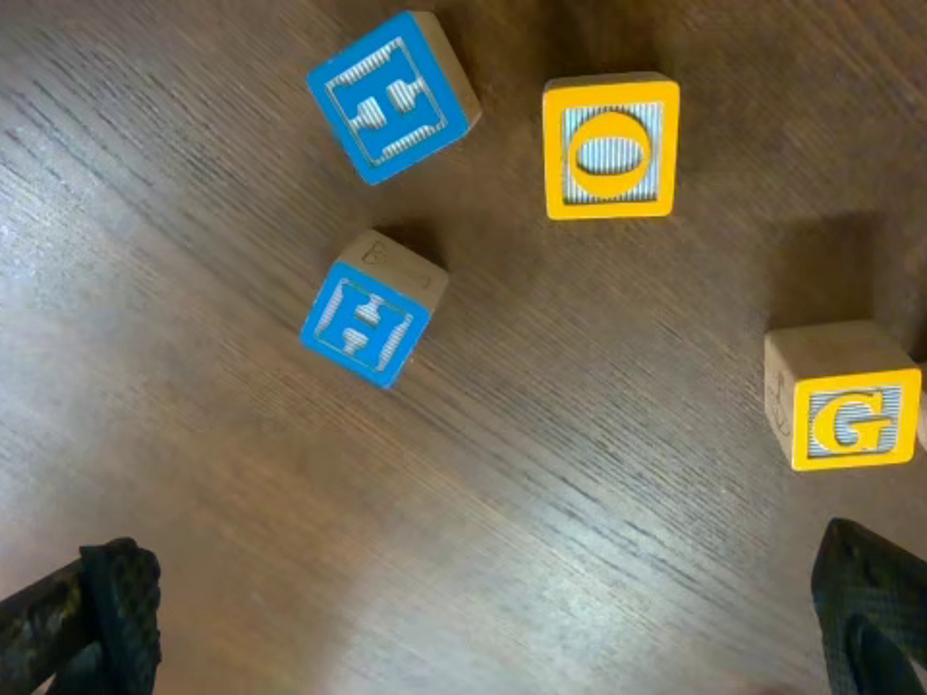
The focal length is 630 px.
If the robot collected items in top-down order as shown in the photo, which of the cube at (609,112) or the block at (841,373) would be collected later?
the block
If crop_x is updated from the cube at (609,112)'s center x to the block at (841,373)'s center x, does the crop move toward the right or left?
right
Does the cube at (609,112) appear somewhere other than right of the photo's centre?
no
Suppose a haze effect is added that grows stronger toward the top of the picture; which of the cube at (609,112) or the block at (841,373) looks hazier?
the cube
